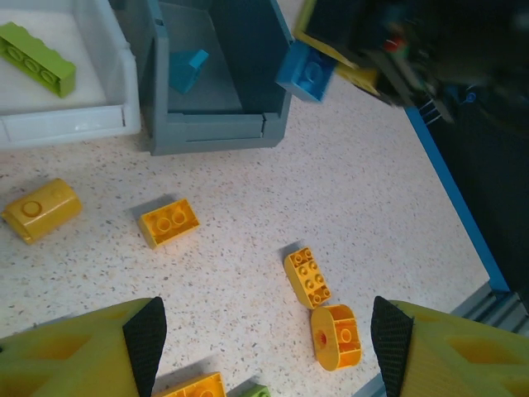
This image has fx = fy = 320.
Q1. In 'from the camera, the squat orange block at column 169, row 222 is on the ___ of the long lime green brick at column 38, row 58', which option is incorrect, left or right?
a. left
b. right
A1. a. left

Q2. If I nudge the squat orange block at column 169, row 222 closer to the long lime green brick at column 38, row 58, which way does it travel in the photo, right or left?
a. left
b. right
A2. a. left

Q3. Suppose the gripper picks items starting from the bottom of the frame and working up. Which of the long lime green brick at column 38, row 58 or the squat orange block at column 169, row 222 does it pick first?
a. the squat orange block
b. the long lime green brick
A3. a. the squat orange block

